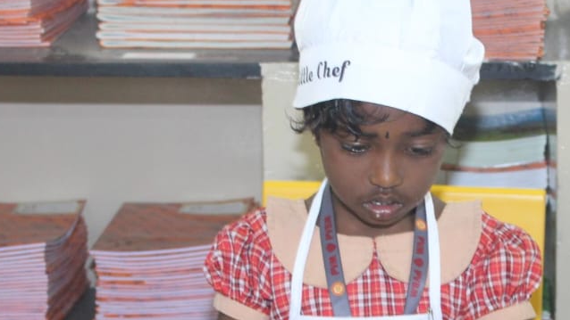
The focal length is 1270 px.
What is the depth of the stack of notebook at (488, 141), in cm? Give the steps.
Edge pixels: (438, 180), (548, 180)
Real size ≈ 20.0 cm
Size in pixels = 548 - 438 = 110 px
Distance from the camera = focal length × real size / size in pixels = 1270 × 20.0 / 110 = 230.9 cm
